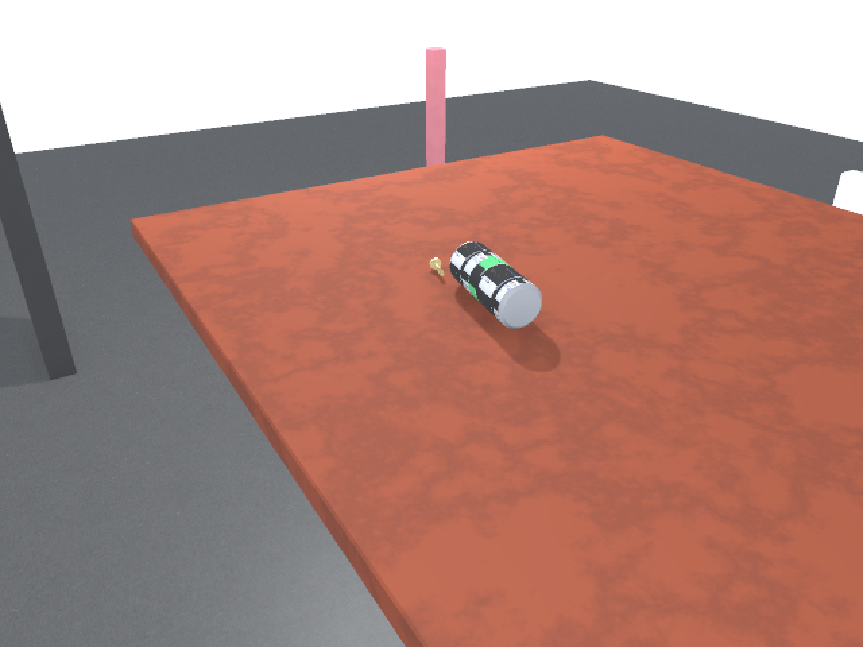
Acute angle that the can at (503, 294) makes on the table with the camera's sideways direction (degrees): 67
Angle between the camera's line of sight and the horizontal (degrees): 29
